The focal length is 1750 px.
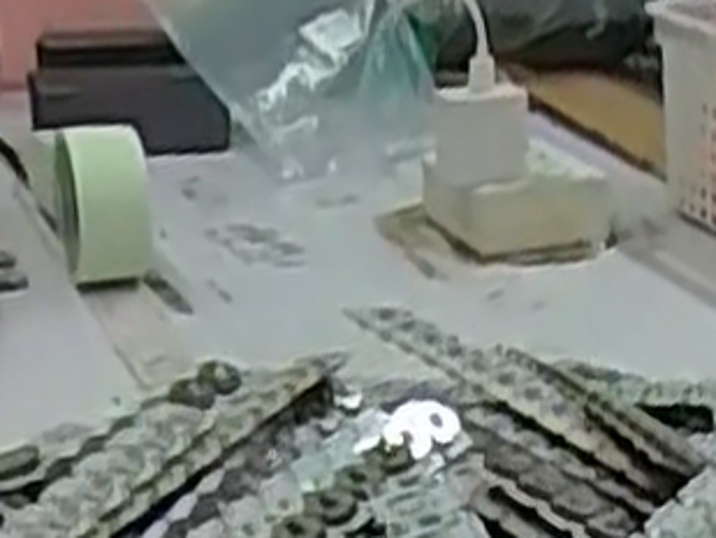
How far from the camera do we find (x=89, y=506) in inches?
23.78

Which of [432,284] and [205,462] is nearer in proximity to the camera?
[205,462]

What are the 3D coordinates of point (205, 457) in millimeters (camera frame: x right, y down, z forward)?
(-54, 67, 626)

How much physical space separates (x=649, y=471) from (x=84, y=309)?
0.43 m

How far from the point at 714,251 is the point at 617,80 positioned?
0.34 meters

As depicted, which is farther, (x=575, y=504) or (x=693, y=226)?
(x=693, y=226)

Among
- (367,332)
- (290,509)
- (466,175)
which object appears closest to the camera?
(290,509)

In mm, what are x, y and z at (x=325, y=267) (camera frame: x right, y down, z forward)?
(-18, -1, 987)

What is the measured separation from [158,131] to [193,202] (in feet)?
0.49

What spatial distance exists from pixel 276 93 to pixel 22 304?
0.943ft

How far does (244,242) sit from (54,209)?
0.12 meters

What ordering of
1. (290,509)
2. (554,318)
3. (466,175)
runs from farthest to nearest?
(466,175) > (554,318) > (290,509)

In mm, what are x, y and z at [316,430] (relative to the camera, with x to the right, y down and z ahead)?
(-15, 59, 643)

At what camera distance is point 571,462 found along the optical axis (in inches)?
23.75

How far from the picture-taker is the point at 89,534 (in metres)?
0.59

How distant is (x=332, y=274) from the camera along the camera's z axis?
989mm

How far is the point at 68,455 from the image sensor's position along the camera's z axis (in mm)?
657

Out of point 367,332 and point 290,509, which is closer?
point 290,509

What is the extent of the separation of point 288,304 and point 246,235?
0.211 feet

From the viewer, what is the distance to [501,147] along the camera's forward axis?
3.313 feet

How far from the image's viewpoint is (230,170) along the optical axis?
46.24 inches

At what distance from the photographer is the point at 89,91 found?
1183 millimetres

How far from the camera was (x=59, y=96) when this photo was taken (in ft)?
3.93
